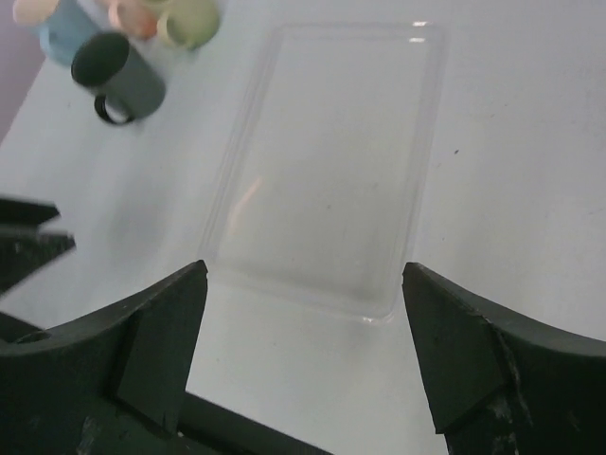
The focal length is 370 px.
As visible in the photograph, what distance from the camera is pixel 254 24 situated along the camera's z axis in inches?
21.39

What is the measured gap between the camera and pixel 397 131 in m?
0.439

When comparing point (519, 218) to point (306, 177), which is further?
point (306, 177)

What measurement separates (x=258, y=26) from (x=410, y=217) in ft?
1.202

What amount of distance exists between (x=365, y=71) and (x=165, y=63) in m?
0.312

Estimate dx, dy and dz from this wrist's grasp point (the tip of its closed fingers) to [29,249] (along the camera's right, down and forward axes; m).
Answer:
(-0.182, -0.004, 0.092)

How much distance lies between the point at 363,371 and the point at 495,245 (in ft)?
0.611

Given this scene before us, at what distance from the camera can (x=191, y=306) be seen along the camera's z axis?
0.131 meters

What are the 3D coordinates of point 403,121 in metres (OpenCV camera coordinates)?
(0.115, -0.129, 0.440)

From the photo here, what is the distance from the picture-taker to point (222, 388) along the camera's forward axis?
16.08 inches

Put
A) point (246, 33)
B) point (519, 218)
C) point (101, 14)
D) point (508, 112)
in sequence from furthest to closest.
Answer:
1. point (101, 14)
2. point (246, 33)
3. point (508, 112)
4. point (519, 218)

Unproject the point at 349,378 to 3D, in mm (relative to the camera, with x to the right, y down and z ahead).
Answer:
(44, 152, 377)

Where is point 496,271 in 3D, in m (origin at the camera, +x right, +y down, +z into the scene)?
(0.190, 0.042, 0.370)

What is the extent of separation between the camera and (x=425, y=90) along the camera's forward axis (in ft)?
1.459

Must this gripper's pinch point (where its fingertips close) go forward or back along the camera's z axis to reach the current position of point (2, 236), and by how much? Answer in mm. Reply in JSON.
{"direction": "forward", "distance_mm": 81}

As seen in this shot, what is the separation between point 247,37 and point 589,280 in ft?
1.711

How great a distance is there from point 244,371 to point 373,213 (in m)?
0.226

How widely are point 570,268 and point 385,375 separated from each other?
0.207 metres

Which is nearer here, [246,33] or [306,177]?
[306,177]

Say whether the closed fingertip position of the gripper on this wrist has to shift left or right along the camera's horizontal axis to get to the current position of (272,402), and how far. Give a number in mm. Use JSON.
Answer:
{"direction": "left", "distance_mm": 36}

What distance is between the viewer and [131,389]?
0.086m

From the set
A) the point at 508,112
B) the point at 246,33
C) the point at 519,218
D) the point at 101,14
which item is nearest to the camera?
the point at 519,218

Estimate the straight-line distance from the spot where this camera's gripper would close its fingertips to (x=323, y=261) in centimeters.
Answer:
27.0

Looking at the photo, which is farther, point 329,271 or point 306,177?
point 306,177

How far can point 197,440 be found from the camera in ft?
1.312

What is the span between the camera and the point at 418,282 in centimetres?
13.3

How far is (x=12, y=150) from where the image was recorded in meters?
0.596
